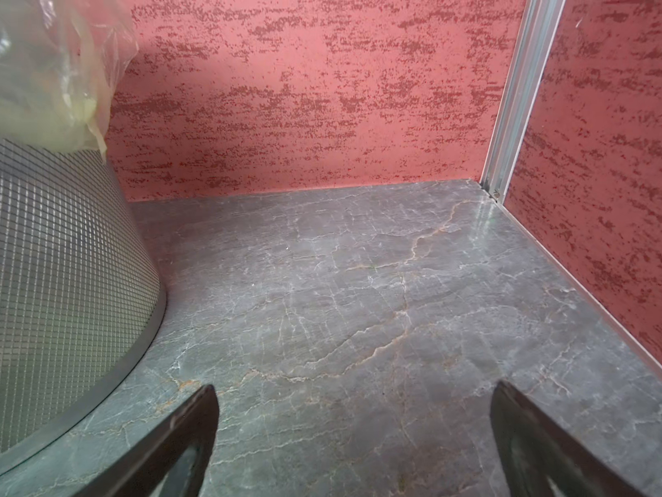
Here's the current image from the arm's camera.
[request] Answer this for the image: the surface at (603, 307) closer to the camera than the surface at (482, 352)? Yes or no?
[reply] No
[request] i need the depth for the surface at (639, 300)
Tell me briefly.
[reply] Roughly 25.9 centimeters from the viewpoint.
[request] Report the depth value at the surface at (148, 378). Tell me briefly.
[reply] Estimated at 22.9 centimeters.
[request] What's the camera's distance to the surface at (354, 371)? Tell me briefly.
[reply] I'd estimate 21.8 centimeters.
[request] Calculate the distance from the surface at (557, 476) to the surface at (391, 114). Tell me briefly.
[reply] Looks like 42.8 centimeters.
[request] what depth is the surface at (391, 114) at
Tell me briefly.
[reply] The surface at (391, 114) sits about 41.4 centimeters away.
